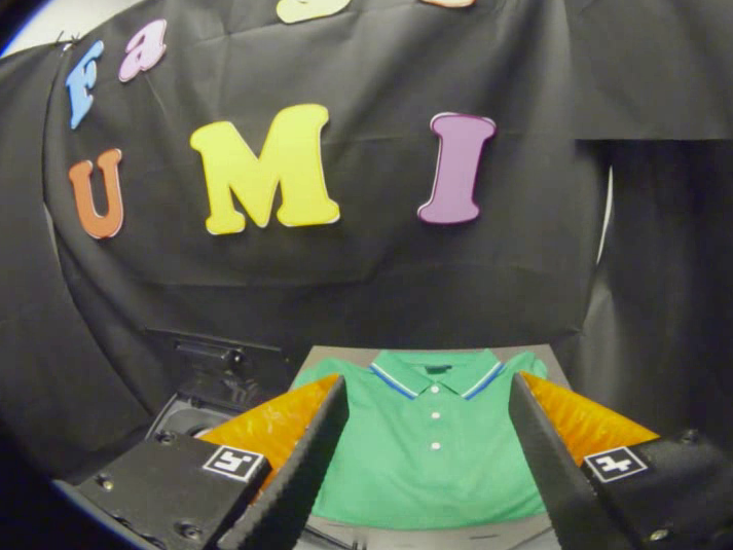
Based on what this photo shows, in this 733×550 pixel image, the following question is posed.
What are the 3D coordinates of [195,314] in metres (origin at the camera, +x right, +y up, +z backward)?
(-0.532, -0.144, -0.914)

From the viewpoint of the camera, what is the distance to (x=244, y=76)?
0.603m

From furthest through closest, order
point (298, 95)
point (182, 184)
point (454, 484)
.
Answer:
point (182, 184) → point (298, 95) → point (454, 484)

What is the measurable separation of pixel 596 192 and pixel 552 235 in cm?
14.7

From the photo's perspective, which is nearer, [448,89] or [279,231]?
[448,89]

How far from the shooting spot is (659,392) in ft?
1.331

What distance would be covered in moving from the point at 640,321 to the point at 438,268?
0.475 meters

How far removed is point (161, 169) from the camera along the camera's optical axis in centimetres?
72.8

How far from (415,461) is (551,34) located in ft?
2.867

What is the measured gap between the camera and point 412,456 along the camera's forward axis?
10.65 inches

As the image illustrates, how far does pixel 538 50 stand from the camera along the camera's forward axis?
0.472 meters

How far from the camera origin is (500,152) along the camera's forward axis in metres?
0.612

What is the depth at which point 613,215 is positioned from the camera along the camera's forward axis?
21.09 inches

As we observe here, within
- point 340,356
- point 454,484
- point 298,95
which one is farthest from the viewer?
point 298,95

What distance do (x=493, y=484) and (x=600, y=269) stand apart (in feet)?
1.962

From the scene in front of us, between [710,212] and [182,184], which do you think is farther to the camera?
[182,184]

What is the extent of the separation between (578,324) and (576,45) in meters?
0.714

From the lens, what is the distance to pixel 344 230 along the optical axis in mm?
744

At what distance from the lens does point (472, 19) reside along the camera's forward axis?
1.558 ft

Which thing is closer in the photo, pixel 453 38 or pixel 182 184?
pixel 453 38

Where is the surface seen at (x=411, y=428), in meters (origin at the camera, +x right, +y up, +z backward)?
(0.038, -0.181, -0.304)

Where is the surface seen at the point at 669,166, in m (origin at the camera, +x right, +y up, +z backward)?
(0.471, 0.194, -0.329)

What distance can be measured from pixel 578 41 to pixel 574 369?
86.4 cm
